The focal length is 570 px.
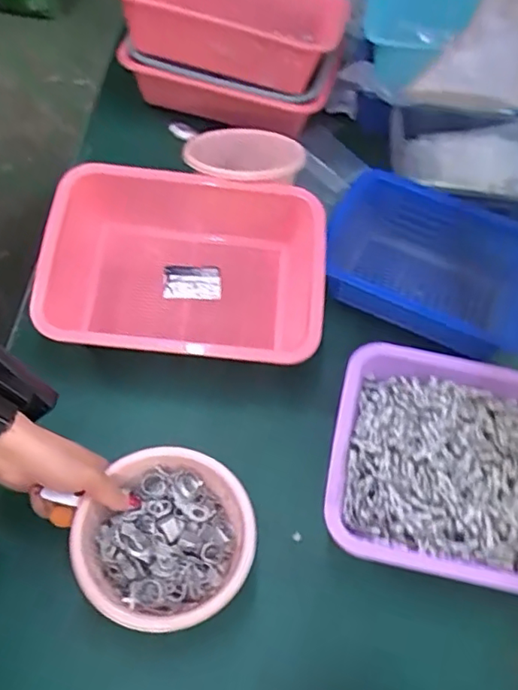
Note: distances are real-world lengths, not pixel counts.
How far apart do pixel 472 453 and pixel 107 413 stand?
1.297ft

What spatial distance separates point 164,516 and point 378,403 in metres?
0.246

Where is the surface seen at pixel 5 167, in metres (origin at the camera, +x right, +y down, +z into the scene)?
(-0.803, -0.559, 1.836)

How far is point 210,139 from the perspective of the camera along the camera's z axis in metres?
0.779

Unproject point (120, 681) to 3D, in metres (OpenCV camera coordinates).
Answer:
(-0.139, 0.339, 0.562)

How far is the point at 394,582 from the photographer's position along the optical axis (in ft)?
1.847

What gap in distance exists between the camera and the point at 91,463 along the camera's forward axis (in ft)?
1.552

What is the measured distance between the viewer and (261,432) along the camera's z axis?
65.6 centimetres

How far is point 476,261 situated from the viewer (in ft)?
2.440

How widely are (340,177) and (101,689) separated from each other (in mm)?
687

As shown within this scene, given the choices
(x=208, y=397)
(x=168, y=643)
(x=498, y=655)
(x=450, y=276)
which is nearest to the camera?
(x=498, y=655)

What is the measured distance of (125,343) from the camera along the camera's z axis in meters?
0.601

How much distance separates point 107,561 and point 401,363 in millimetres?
348

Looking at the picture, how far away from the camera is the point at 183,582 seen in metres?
0.478

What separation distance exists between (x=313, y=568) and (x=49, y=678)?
284 millimetres

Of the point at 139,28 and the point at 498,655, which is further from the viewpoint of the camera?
the point at 139,28

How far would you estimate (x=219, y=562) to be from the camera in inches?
19.84

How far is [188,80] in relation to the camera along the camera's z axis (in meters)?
0.796

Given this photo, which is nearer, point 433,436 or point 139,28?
point 433,436

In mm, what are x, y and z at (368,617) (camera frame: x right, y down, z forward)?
(110, 274, 562)

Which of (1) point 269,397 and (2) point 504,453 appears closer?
(2) point 504,453

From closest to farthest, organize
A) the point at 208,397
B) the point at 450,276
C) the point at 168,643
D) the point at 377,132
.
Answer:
1. the point at 168,643
2. the point at 208,397
3. the point at 450,276
4. the point at 377,132

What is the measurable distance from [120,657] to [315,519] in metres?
0.244
